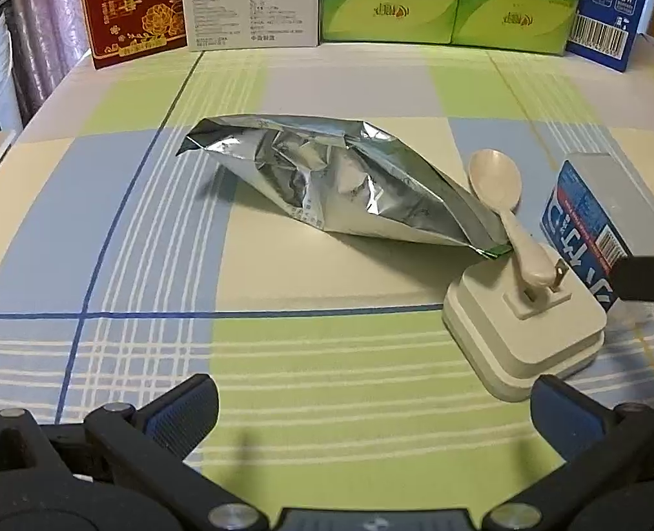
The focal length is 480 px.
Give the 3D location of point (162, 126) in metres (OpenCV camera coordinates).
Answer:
(-0.128, -0.105, 0.345)

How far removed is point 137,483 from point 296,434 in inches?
4.75

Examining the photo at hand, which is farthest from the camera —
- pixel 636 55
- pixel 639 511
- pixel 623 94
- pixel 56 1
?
pixel 56 1

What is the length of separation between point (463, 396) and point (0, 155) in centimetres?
121.7

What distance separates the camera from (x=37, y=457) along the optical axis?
2.80 inches

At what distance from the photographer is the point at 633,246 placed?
0.601 ft

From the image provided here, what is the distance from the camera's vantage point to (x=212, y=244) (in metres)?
0.260

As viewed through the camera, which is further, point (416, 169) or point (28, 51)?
point (28, 51)

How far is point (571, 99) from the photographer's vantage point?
1.259 ft

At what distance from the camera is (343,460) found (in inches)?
7.06

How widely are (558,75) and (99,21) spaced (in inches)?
17.98

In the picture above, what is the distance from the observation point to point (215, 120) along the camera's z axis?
0.244 meters

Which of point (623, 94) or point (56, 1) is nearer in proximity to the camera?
point (623, 94)

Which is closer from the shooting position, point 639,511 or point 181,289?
point 639,511

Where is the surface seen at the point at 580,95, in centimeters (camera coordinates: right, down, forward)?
(23.5, -16.1, 38.9)

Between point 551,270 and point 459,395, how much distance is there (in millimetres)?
66

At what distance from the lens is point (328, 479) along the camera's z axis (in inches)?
6.84

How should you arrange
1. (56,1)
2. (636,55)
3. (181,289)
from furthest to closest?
1. (56,1)
2. (636,55)
3. (181,289)

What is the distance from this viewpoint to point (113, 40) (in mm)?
408

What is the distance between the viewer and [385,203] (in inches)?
8.59

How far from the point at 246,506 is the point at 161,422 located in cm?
5.0

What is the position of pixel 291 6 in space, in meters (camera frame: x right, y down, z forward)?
(-0.038, -0.243, 0.408)

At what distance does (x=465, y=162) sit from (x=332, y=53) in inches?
7.82
